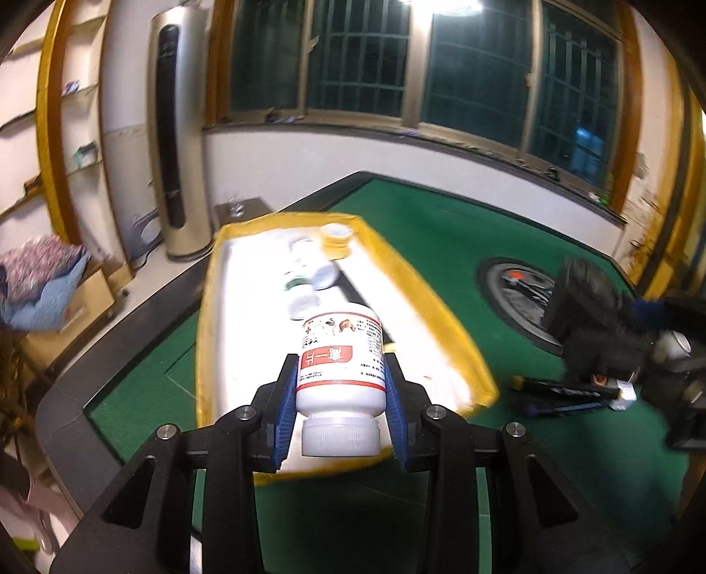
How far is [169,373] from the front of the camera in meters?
0.18

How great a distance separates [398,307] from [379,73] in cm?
149.2

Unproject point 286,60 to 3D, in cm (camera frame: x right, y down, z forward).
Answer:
(-31.9, -136.3, 117.1)

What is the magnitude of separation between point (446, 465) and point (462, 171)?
1340mm

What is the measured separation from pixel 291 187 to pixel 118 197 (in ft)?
3.70

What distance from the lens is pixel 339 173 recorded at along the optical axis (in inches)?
52.90

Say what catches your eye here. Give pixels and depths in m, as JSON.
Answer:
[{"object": "white tray", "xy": [238, 310], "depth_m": 0.238}, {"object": "green felt table", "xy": [441, 229], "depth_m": 0.456}, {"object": "yellow-capped jar", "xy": [336, 241], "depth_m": 0.316}, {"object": "white pill bottle", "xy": [338, 357], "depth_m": 0.097}]

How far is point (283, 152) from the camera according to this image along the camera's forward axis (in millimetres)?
1381

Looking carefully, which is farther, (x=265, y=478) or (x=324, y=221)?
(x=324, y=221)

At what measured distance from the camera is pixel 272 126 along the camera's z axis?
1.31 metres

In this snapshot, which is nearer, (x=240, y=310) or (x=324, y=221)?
(x=240, y=310)

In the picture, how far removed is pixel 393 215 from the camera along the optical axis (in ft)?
1.59

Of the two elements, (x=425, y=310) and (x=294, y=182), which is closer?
(x=425, y=310)

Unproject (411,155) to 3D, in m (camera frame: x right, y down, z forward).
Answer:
(0.341, -0.648, 1.167)

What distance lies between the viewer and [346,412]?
0.289ft

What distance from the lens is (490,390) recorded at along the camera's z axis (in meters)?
0.15

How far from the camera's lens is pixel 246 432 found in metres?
0.07

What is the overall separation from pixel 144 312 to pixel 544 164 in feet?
5.25
